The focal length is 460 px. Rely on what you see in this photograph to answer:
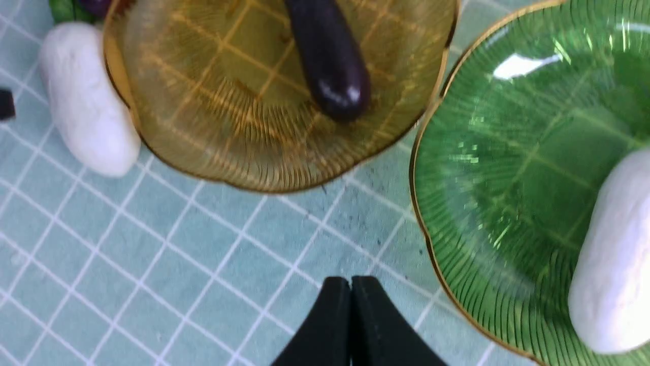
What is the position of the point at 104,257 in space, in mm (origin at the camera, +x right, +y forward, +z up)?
(-182, 367, -53)

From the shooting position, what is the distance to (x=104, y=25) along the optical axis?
13.11 inches

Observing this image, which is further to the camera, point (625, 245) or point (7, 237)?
point (7, 237)

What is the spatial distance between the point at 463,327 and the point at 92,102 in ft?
0.980

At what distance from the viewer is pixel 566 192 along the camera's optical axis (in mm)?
302

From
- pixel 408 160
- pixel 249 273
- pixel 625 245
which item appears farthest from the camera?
pixel 249 273

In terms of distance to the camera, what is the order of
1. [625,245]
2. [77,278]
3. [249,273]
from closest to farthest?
1. [625,245]
2. [249,273]
3. [77,278]

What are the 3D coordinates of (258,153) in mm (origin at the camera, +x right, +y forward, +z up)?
(-57, 339, 28)

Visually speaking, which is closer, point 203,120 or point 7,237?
point 203,120

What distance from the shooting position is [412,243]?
0.314 m

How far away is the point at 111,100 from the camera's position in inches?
12.88

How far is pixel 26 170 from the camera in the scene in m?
0.387

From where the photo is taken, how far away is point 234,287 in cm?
34.5

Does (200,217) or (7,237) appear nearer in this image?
(200,217)

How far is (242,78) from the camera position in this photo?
0.354 meters

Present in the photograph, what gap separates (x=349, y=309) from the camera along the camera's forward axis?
96 millimetres

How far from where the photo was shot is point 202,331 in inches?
13.67

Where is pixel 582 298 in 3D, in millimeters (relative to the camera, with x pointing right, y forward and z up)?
(142, 266, -62)

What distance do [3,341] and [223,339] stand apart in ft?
0.650

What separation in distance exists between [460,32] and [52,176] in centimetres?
34.0

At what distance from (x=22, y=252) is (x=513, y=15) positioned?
1.352ft

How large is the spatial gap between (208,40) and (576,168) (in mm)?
282

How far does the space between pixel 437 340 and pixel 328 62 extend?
0.653ft
